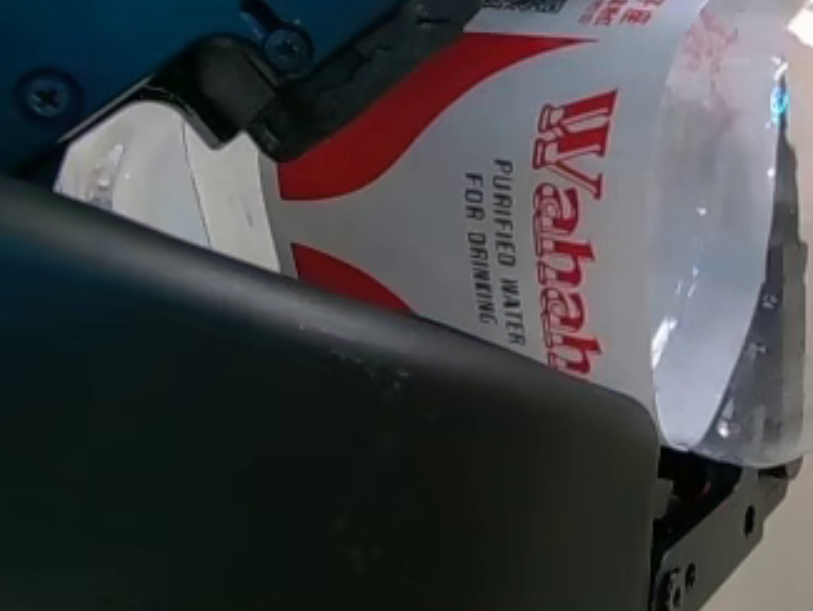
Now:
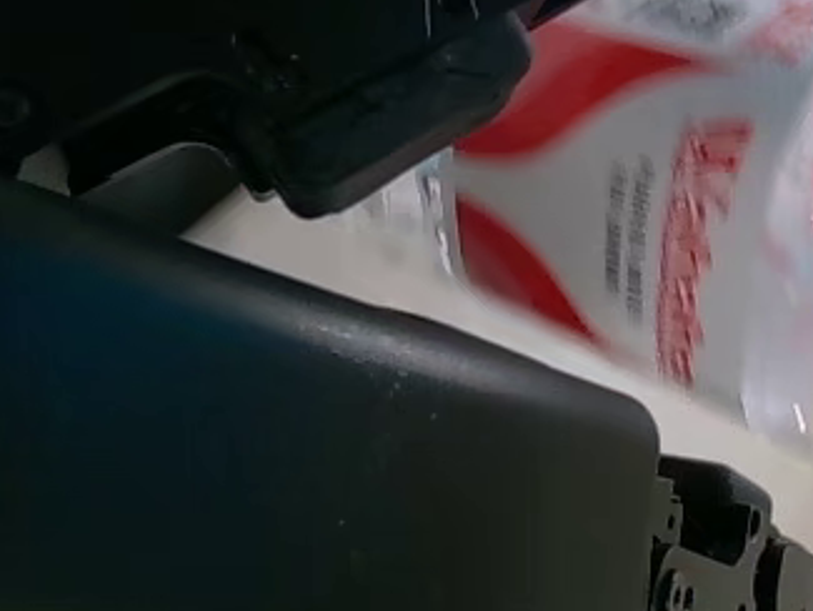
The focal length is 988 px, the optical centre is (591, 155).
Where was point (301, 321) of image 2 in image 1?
on the gripper
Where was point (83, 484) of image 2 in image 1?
on the gripper
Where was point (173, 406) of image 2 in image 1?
on the gripper
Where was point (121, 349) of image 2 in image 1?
on the gripper
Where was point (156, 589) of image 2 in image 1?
on the gripper
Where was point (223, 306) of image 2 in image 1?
on the gripper
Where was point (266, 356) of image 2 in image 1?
on the gripper
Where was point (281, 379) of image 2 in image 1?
on the gripper
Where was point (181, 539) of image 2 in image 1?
on the gripper
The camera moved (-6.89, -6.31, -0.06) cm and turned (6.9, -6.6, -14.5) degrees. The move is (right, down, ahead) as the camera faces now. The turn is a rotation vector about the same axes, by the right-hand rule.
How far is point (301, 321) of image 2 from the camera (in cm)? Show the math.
Match in image 1: it moves with the camera, so can't triangulate
Depth: about 6.2 cm
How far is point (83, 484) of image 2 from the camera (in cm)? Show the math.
Match in image 1: it moves with the camera, so can't triangulate
Depth: about 5.3 cm
